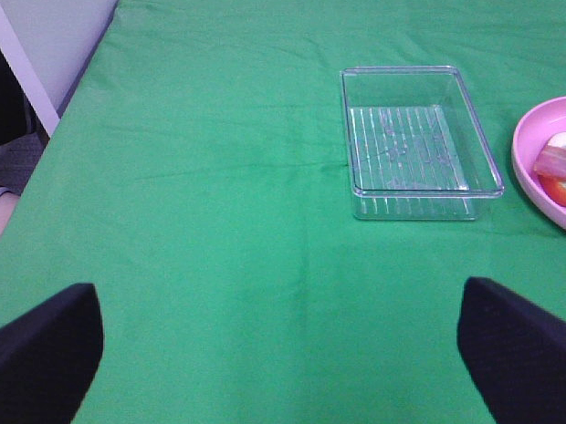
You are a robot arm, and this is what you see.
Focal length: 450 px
Compared with pixel (344,400), is pixel (382,152) closer to the camera? Answer yes or no.
Answer: no
Distance of pixel (560,387) from the lens? Tell me briefly.
Answer: Somewhere near 3.3 inches.
How far away does pixel (410,387) sit from the point where this was shot? Tell me briefly.
Answer: Roughly 13.7 inches.
